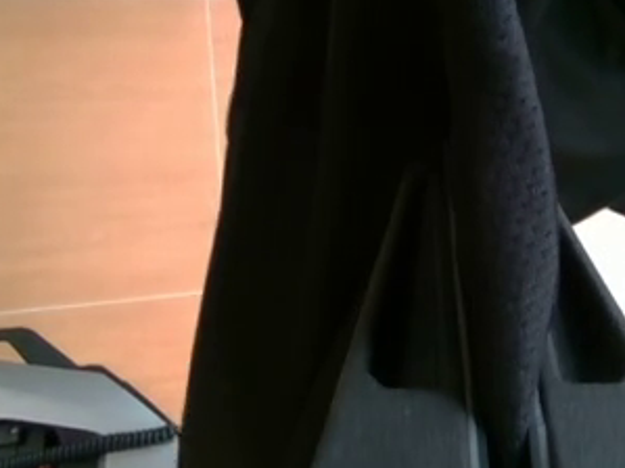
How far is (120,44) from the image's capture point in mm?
1666

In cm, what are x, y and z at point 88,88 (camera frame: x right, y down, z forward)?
(-49.7, -32.8, 159.0)

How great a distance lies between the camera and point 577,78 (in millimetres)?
613

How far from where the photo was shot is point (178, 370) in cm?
127.5

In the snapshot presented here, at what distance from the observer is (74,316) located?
131.7cm

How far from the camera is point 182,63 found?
165.6 centimetres

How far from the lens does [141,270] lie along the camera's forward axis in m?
1.37

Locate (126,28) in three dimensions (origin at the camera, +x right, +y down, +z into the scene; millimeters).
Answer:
(-446, -500, 1694)

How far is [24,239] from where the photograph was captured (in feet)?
4.56

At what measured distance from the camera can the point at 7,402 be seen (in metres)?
0.98

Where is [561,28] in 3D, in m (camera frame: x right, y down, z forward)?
(0.227, -0.189, 0.585)

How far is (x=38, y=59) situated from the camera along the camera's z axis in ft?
5.33

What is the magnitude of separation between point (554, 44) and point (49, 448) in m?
0.82
